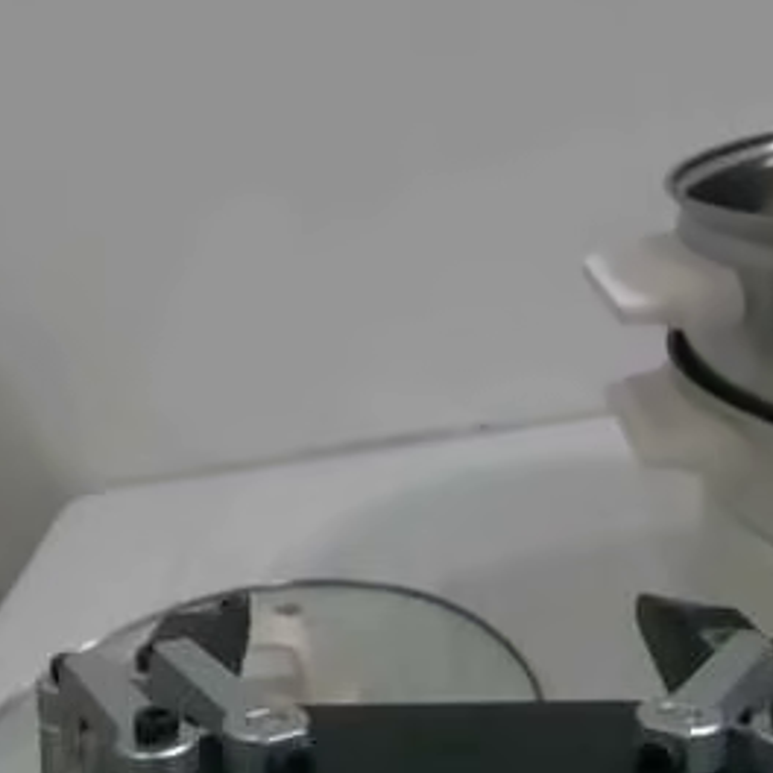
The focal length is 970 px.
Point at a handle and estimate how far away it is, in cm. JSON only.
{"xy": [663, 285], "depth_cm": 35.5}
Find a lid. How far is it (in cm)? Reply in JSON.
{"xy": [358, 642], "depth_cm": 50.6}
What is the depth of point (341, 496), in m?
0.68
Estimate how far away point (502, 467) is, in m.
0.68
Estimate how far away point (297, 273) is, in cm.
69.8
